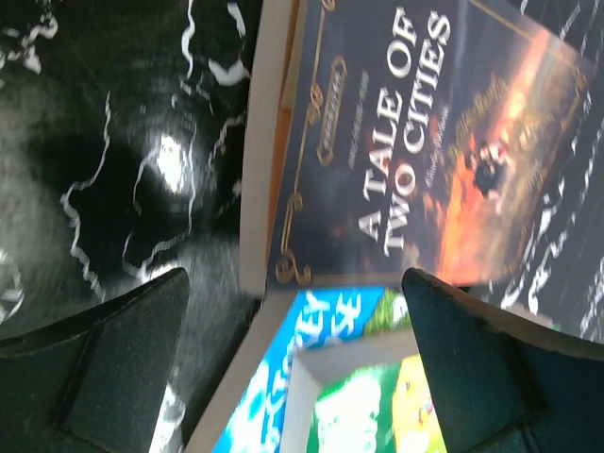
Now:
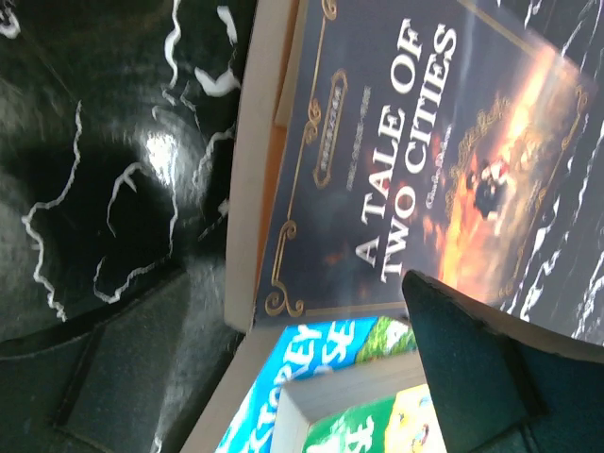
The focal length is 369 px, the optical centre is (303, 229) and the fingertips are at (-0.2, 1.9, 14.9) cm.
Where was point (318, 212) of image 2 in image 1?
[322, 187]
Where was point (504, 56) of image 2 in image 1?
[498, 40]
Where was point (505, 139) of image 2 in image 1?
[503, 120]
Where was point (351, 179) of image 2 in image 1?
[353, 158]
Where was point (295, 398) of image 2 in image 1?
[307, 365]
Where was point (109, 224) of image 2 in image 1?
[135, 202]
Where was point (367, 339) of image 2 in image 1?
[374, 312]
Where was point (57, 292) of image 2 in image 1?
[91, 264]
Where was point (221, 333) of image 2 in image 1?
[237, 305]
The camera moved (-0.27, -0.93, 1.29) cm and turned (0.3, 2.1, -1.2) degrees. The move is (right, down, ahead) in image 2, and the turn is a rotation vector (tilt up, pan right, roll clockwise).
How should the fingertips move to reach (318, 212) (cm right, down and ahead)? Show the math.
Match in image 1: (322, 187)
Lens distortion: small
With the camera's turn undone = (322, 187) rotated by (-0.3, -2.1, 1.2) degrees = (309, 189)
Shift in y = 189 - 212 = -23 px
Pixels from centre = 189 - 229 = -40 px
Depth = (focal length × move down - pixels from centre × move ahead) / shift = (369 × (-0.93) - (-40) × 1.29) / (-23) = (-343.17 - (-51.6)) / (-23) = -291.57 / (-23) = 12.7 cm
Right of the camera = (x - centre x) × depth / focal length = (318 - 303) × 12.7 / 369 = 0.5 cm
Down from the camera = (y - centre y) × depth / focal length = (212 - 229) × 12.7 / 369 = -0.6 cm
From the fingertips = (right, down, depth) - fingertips = (0.5, -0.6, 12.7) - (-0.2, 1.9, 14.9) = (0.7, -2.5, -2.2) cm
Would the fingertips close on that exact spot? no
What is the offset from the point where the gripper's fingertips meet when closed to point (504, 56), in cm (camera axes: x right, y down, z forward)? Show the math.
Match in image 1: (498, 40)
Lens distortion: small
With the camera's turn undone = (498, 40) rotated by (-0.3, -2.1, 1.2) degrees = (484, 50)
Shift in x = 484 - 504 = -20 px
Pixels from centre = 484 - 303 = 181 px
Depth = (focal length × move right - pixels from centre × move ahead) / shift = (369 × (-0.27) - 181 × 1.29) / (-20) = (-99.63 - 233.49) / (-20) = -333.12 / (-20) = 16.7 cm
Right of the camera ≈ 9.3 cm
Down from the camera ≈ -7.9 cm
From the fingertips = (right, down, depth) - fingertips = (9.3, -7.9, 16.7) - (-0.2, 1.9, 14.9) = (9.5, -9.8, 1.8) cm
Would the fingertips close on that exact spot? no
